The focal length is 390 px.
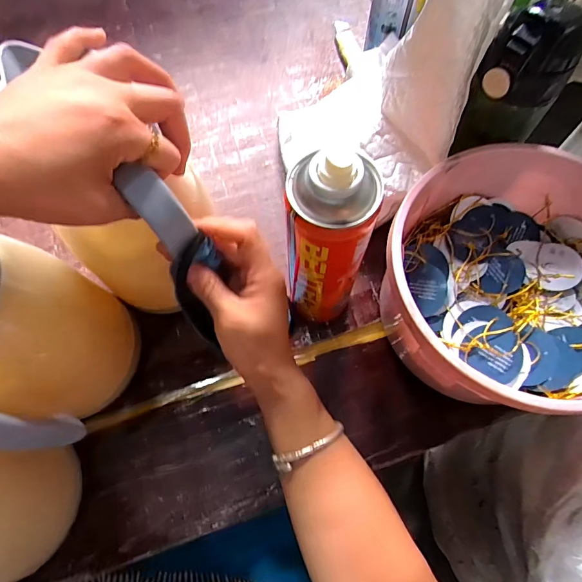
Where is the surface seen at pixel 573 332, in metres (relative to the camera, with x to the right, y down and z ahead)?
(0.243, 0.036, 0.337)

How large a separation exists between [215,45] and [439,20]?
1.353 feet

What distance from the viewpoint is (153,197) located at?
0.788ft

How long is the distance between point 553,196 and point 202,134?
41.3cm

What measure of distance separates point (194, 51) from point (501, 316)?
55.8cm

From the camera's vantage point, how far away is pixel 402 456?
381 mm

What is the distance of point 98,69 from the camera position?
0.757 ft

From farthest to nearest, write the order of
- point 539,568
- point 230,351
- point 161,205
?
point 539,568 → point 230,351 → point 161,205

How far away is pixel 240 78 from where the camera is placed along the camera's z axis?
0.560 metres

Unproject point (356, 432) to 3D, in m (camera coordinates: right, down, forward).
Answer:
(0.066, 0.142, 0.393)

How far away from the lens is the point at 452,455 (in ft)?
2.068

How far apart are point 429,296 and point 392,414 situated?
0.424ft

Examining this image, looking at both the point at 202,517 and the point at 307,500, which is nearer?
the point at 307,500

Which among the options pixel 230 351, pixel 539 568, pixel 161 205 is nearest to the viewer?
pixel 161 205

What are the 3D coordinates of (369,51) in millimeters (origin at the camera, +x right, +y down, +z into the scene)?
(103, -312, 510)

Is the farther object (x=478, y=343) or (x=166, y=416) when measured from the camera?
(x=166, y=416)

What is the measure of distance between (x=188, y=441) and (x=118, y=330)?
0.130 m

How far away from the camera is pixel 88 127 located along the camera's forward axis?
0.203 metres

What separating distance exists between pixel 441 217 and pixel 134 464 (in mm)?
380

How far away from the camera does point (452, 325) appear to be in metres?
0.350

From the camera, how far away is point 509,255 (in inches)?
14.73

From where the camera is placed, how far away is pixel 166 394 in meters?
0.403

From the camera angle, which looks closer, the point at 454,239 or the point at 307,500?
the point at 307,500
